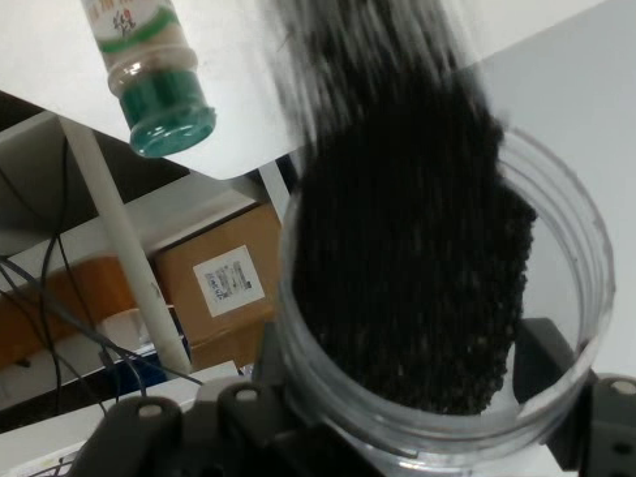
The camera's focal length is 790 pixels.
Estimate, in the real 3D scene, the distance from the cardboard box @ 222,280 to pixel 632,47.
28.5 inches

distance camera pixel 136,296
44.5 inches

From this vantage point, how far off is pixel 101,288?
47.3 inches

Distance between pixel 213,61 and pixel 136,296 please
26.4 inches

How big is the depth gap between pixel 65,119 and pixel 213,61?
26.1 inches

